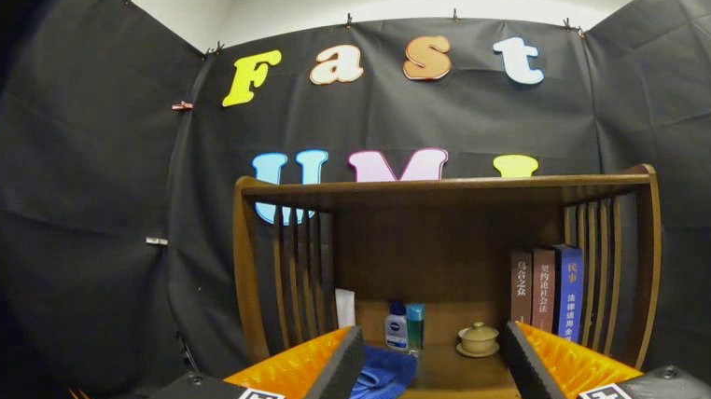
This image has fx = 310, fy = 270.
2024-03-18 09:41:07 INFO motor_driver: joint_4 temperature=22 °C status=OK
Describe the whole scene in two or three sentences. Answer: A wooden shelf with slatted sides stands in front of black sheeting decorated with large colourful letters. Under its top are some bottles, a small lidded cup on a saucer, a few books and a blue cloth. Two orange-padded gripper fingers reach in from the bottom of the view.
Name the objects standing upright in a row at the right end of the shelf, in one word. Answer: Books
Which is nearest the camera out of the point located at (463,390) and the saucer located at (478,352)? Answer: The point located at (463,390).
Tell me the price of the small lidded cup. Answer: Can't tell from the photo.
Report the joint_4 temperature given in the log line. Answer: 22 °C
